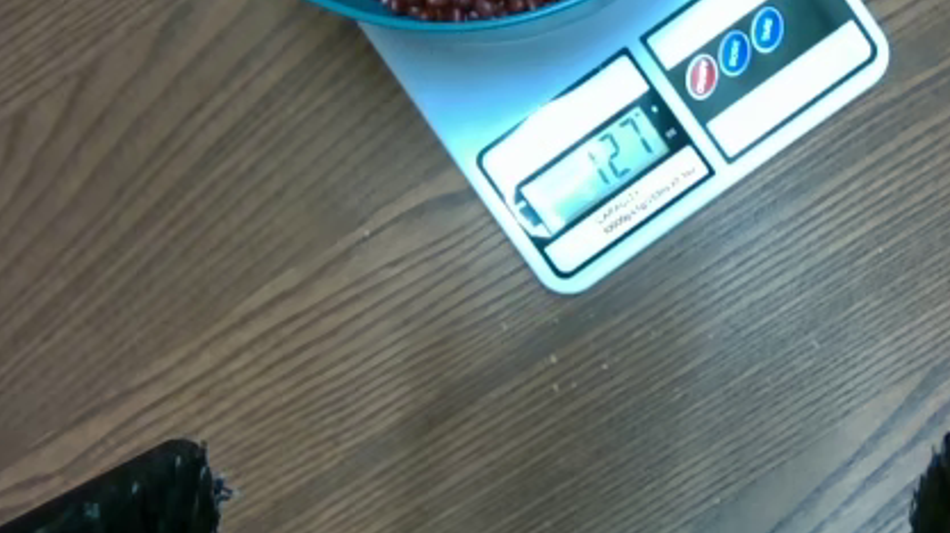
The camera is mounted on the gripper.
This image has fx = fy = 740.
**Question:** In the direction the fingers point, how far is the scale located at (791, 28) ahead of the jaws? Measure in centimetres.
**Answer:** Around 19.8 centimetres.

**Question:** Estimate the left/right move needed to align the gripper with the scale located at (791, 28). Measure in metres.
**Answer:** Right: 0.077 metres.

